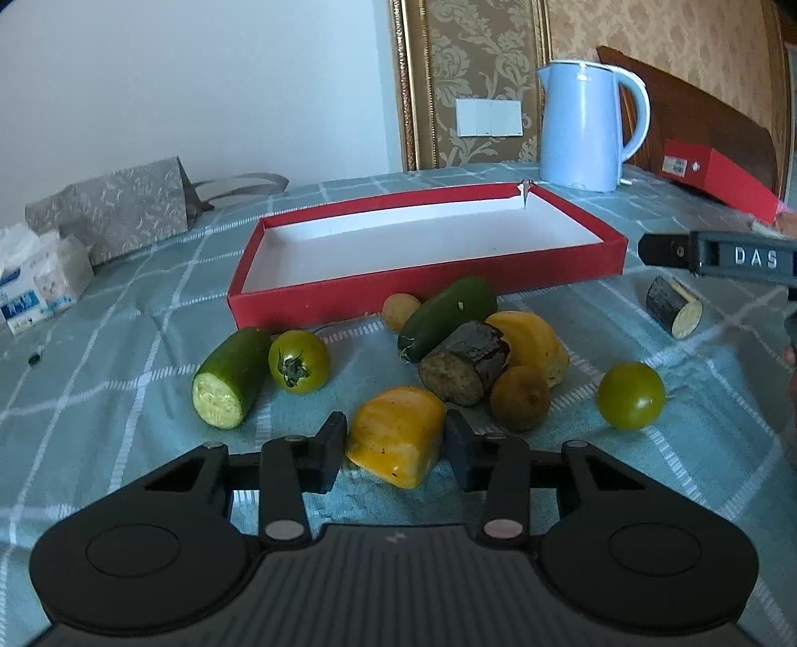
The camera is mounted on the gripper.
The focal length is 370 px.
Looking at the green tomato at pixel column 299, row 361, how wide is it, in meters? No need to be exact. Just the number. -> 0.03
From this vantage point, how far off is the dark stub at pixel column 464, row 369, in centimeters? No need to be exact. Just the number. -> 17
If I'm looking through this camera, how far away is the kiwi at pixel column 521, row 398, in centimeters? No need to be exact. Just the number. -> 16
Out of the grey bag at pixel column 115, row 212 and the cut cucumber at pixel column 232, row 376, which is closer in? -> cut cucumber
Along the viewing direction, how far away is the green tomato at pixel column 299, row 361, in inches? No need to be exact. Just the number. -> 7
